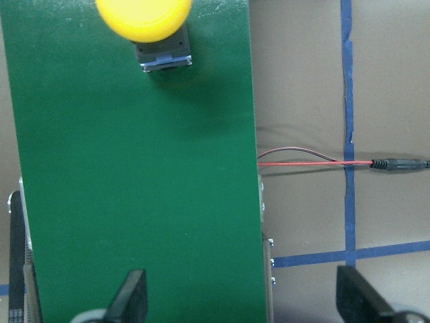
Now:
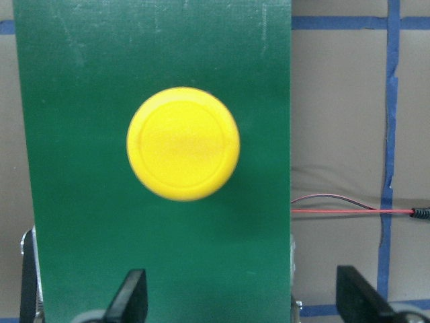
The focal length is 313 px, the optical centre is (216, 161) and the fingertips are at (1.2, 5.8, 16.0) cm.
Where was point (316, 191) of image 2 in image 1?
[282, 146]
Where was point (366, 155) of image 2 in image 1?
[327, 113]
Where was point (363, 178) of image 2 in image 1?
[325, 135]
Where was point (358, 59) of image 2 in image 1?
[315, 26]
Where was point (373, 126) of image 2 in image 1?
[332, 87]
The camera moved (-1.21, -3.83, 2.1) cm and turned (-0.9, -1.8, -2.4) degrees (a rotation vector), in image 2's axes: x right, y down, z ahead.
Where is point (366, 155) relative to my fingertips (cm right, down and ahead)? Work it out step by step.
In image 1: (327, 113)
Lens distortion: small
With the camera's turn undone = (327, 113) rotated by (0.9, 1.8, 2.4) degrees = (341, 112)
Parallax in y = 112 - 155 = -43 px
Pixels from centre = 112 - 161 = -49 px
Depth = (focal length × move down - pixels from centre × move ahead) / parallax = (313 × (-3.83) - (-49) × 2.1) / (-43) = (-1198.79 - (-102.9)) / (-43) = -1095.89 / (-43) = 25.5 cm
Right of the camera = (x - centre x) × depth / focal length = (366 - 216) × 25.5 / 313 = 12.2 cm
Down from the camera = (y - centre y) × depth / focal length = (155 - 161) × 25.5 / 313 = -0.5 cm
Offset = (right, down, depth) - fingertips = (12.2, -0.5, 25.5) - (1.2, 5.8, 16.0) = (11.0, -6.3, 9.5) cm
Is that point where the fingertips would close? no
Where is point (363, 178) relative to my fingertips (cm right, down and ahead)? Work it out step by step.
In image 1: (325, 135)
Lens distortion: small
With the camera's turn undone = (325, 135) rotated by (0.9, 1.8, 2.4) degrees = (337, 135)
Parallax in y = 135 - 178 = -43 px
Pixels from centre = 135 - 161 = -26 px
Depth = (focal length × move down - pixels from centre × move ahead) / parallax = (313 × (-3.83) - (-26) × 2.1) / (-43) = (-1198.79 - (-54.6)) / (-43) = -1144.19 / (-43) = 26.6 cm
Right of the camera = (x - centre x) × depth / focal length = (363 - 216) × 26.6 / 313 = 12.5 cm
Down from the camera = (y - centre y) × depth / focal length = (178 - 161) × 26.6 / 313 = 1.4 cm
Offset = (right, down, depth) - fingertips = (12.5, 1.4, 26.6) - (1.2, 5.8, 16.0) = (11.3, -4.4, 10.6) cm
Is that point where the fingertips would close? no
